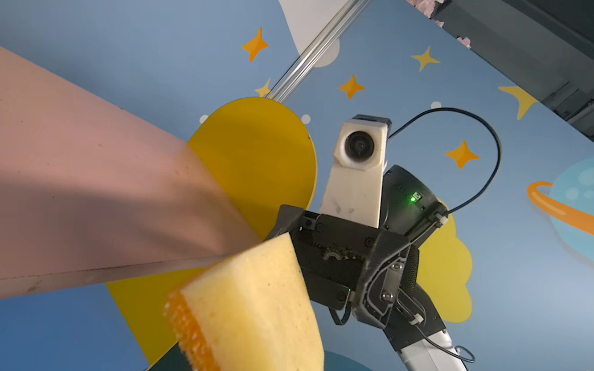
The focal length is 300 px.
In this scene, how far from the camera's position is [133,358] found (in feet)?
1.292

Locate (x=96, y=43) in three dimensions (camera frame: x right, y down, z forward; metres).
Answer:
(-0.306, -0.201, 0.439)

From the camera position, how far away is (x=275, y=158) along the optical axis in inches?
16.22

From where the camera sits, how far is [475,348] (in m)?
0.686

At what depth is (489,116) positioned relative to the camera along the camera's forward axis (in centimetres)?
77.0

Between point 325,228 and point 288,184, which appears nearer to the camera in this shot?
point 325,228

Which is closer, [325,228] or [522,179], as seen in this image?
[325,228]

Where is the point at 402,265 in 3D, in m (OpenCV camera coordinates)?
(0.079, 0.059, 0.242)

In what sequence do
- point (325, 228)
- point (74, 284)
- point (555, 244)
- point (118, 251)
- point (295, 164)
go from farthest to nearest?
point (555, 244)
point (295, 164)
point (325, 228)
point (118, 251)
point (74, 284)

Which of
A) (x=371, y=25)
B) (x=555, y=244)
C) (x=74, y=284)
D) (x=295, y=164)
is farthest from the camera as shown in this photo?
(x=371, y=25)

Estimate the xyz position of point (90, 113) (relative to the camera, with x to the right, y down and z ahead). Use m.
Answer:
(-0.179, -0.058, 0.242)

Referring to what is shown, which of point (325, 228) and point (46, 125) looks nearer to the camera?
point (46, 125)

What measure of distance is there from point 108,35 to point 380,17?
2.236 ft

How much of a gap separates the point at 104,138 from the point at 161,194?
0.062 meters

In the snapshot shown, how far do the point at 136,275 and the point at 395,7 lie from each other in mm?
910

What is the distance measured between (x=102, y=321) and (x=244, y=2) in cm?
58.5

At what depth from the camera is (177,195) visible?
0.890ft

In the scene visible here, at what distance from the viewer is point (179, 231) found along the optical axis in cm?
22.5

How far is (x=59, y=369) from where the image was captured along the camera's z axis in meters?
0.302

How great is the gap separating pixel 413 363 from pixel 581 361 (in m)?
0.562

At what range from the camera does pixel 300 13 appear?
757mm

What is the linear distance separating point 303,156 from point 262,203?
0.081 meters

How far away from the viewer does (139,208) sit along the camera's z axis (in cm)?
20.1
